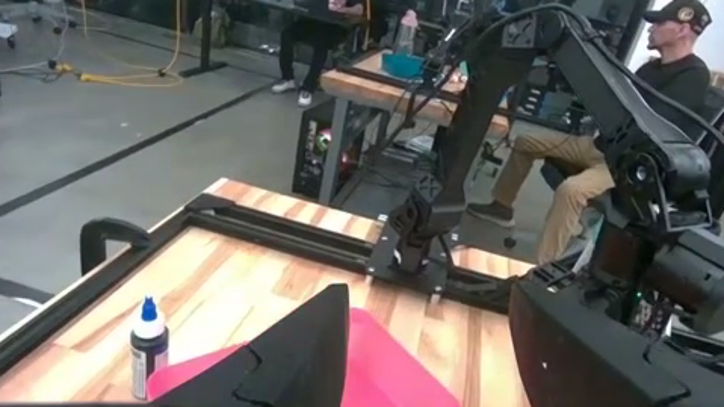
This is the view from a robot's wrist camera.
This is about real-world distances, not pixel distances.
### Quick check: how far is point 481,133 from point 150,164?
About 2.79 meters

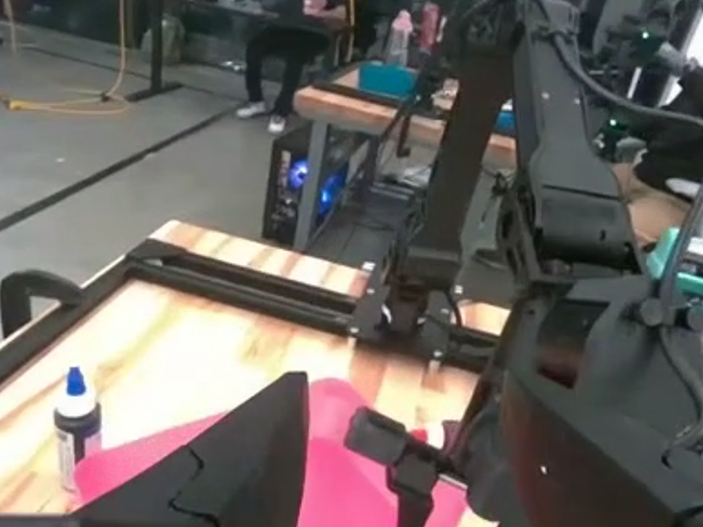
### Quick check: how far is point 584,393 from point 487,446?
About 0.08 meters

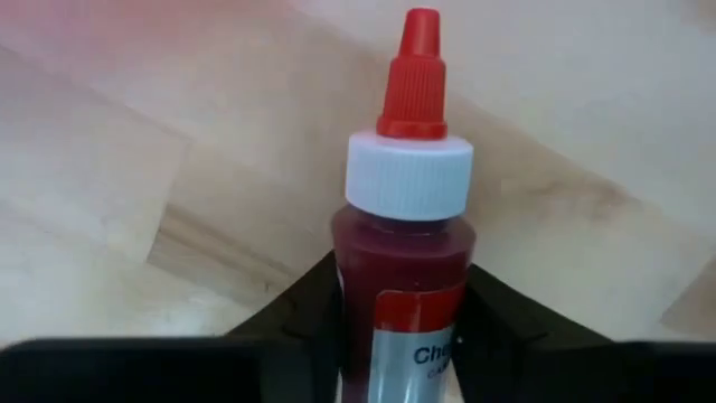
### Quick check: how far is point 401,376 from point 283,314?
About 0.03 meters

